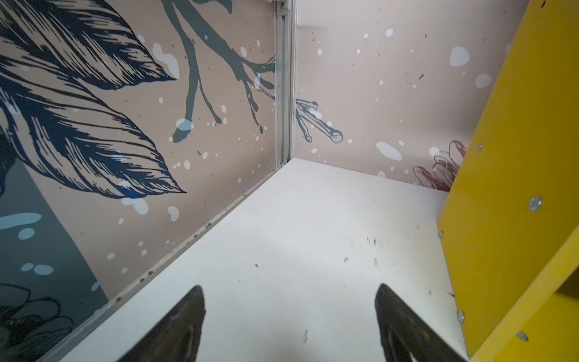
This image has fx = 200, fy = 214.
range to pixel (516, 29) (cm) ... 34.0
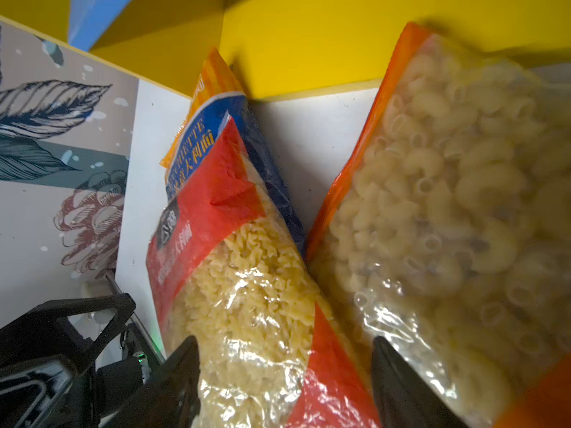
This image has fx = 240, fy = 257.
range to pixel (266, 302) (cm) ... 14.0
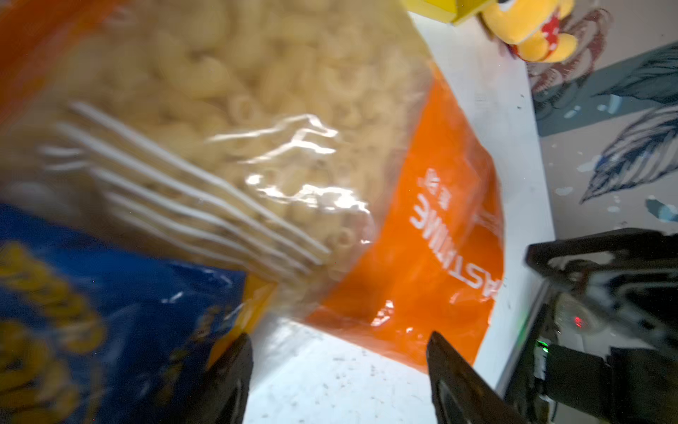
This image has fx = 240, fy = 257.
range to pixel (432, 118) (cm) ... 12.9
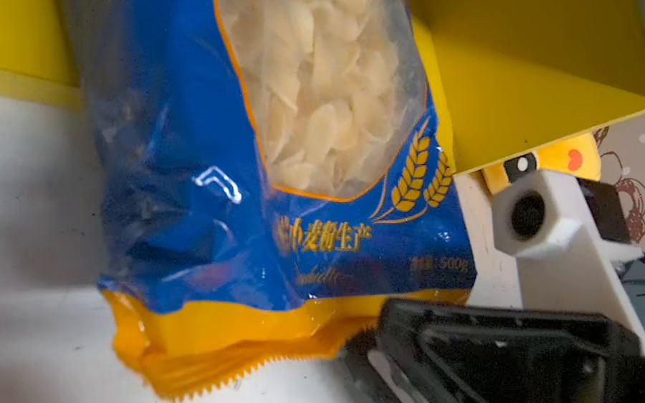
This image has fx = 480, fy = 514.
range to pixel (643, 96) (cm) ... 32.2
